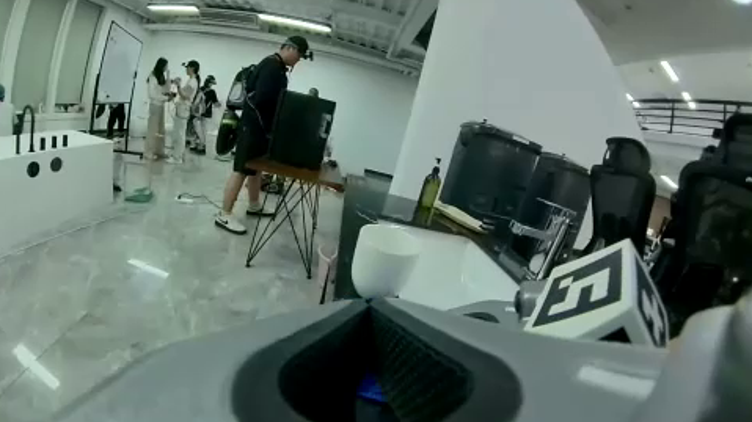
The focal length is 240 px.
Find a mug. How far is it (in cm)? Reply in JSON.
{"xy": [393, 256], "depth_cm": 26.7}
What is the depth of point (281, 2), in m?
2.95
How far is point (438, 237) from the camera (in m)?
0.66
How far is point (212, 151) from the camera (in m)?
4.09
